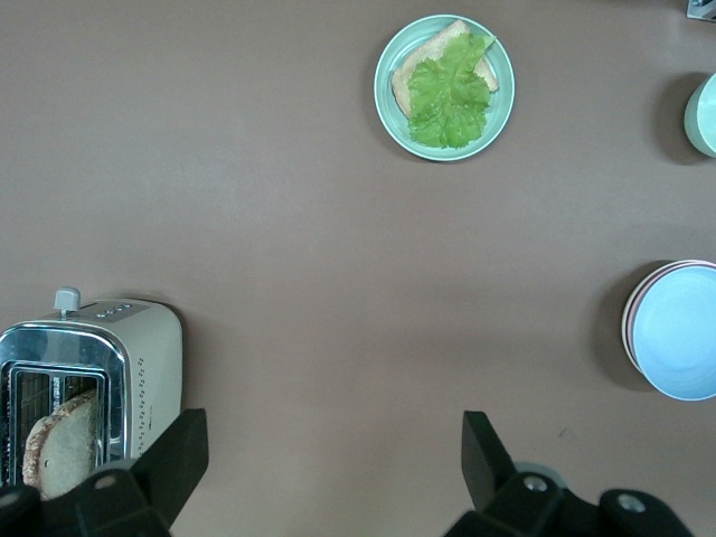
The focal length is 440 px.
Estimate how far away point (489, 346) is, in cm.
66.8
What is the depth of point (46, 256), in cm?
62.8
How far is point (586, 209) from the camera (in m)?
0.652
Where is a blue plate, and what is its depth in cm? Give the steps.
Pixel: (682, 335)
Edges: (674, 271), (674, 397)
Size in pixels = 397 - 271 = 126 px
Real size ≈ 19.2 cm
Distance = focal length × real size / size in pixels = 440 × 19.2 / 126 = 67.0 cm
